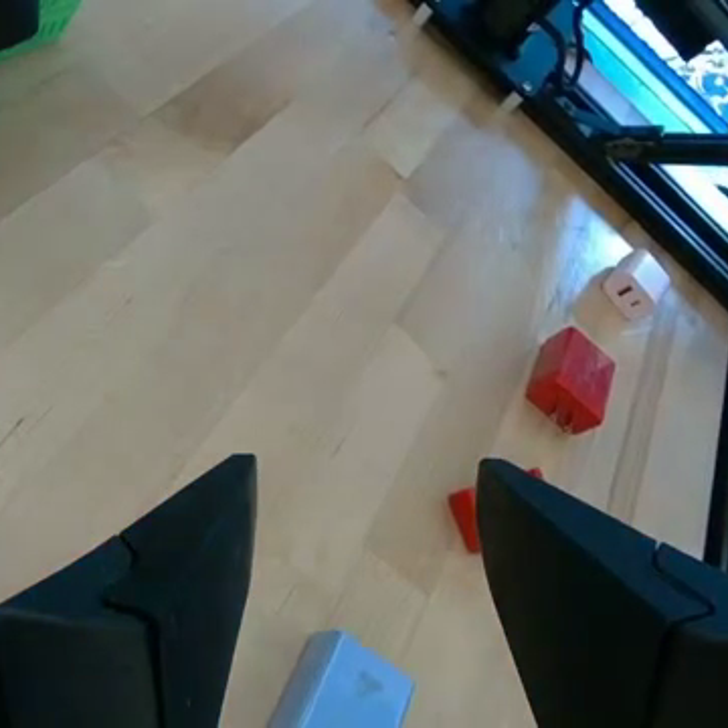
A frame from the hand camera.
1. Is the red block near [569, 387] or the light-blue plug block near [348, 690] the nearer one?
light-blue plug block
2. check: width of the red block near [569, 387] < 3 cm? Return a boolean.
False
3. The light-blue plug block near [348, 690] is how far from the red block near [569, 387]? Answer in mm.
240
